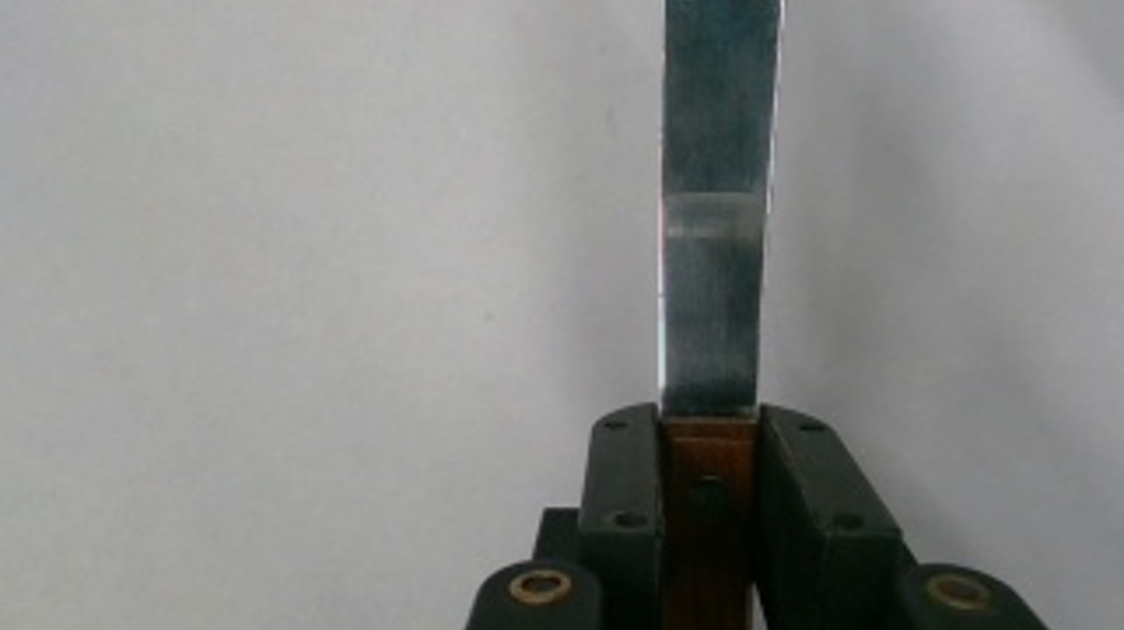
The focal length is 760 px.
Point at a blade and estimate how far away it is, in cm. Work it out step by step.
Position in the image: (719, 180)
Edges: (663, 200), (764, 204)
Apparent size = √((764 − 663)² + (204 − 200)²) = 101 px
Physical size ≈ 1.2 cm
Depth = focal length × physical size ÷ apparent size = 760 × 1.2 ÷ 101 = 9.0 cm
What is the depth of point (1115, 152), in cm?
13.6
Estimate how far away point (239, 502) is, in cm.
13.7
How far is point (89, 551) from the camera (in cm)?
13.8
